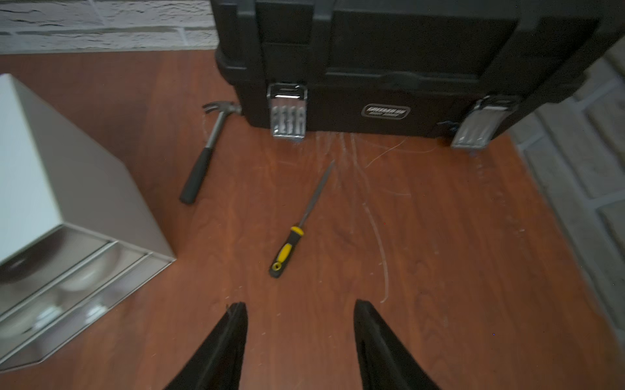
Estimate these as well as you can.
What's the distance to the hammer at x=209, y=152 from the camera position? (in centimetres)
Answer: 32.2
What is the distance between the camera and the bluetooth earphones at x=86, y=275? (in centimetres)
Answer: 18.7
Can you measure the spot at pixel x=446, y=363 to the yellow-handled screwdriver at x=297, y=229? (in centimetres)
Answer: 21.2
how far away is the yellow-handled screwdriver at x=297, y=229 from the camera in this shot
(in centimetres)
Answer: 27.6
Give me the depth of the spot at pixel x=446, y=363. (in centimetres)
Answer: 23.7
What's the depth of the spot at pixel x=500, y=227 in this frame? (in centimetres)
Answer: 30.5
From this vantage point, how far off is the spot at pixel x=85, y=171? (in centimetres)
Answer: 20.0
